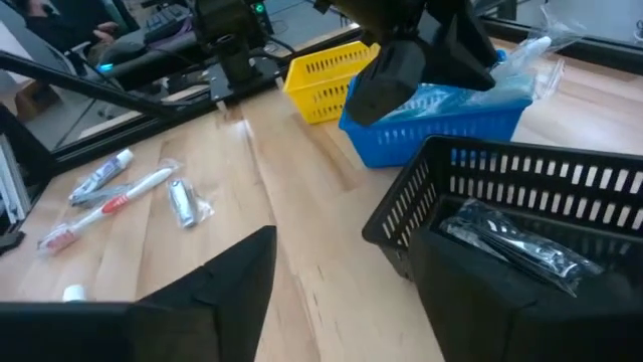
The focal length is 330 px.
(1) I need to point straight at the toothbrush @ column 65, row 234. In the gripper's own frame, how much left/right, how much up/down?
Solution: 298 mm left, 129 mm down
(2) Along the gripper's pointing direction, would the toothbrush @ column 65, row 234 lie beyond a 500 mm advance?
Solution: No
